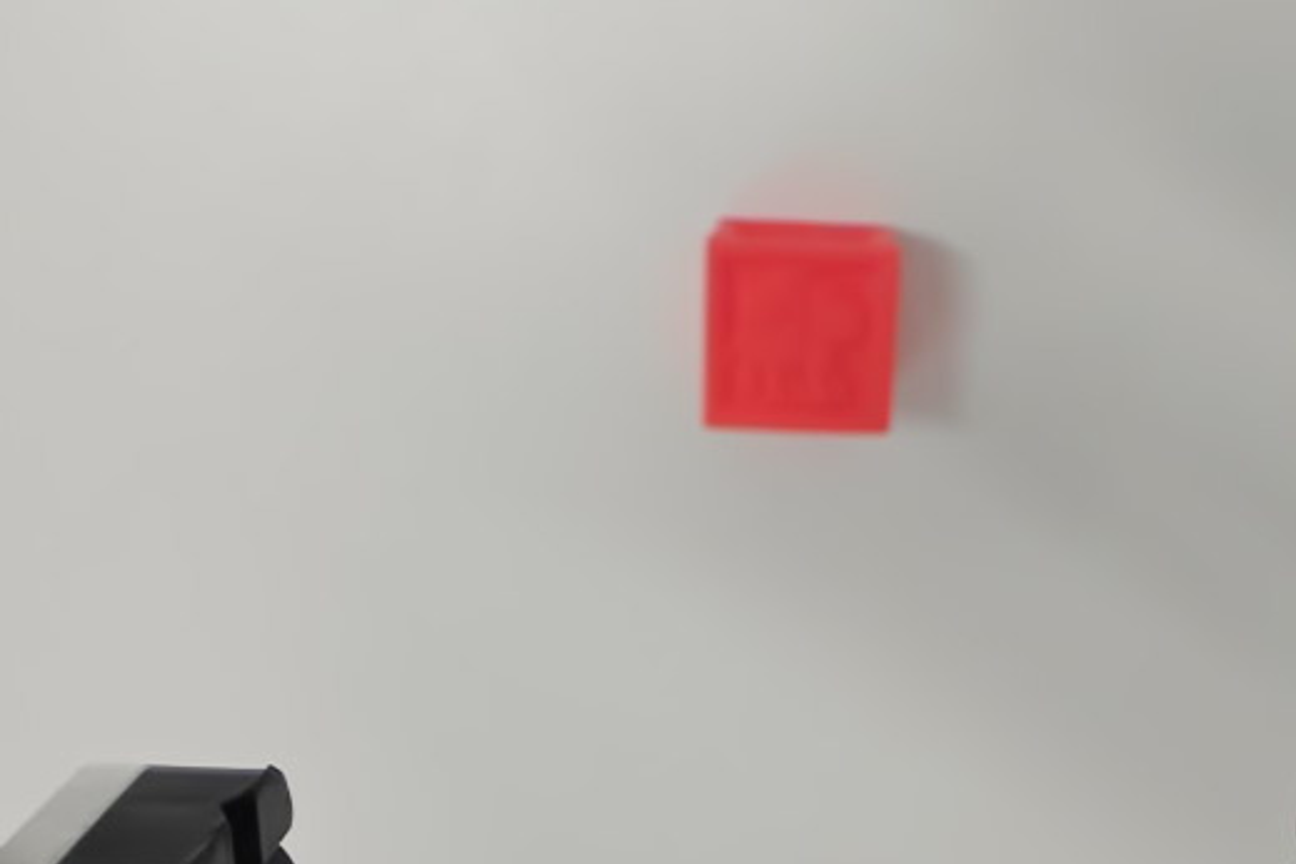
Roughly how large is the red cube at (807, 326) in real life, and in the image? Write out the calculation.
Physical size: about 5.3 cm
Edge pixels: (708, 322), (895, 330)
Apparent size = sqrt((895 - 708)^2 + (330 - 322)^2) = 187 px
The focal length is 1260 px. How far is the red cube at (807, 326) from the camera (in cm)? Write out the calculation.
Depth = focal length * physical size / apparent size = 1260 * 5.3 / 187 = 35.7 cm
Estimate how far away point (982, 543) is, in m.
0.436
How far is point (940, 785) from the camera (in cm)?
46.3
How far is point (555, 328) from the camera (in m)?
0.410
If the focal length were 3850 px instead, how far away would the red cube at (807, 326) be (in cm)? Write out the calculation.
Depth = focal length * physical size / apparent size = 3850 * 5.3 / 187 = 109.1 cm
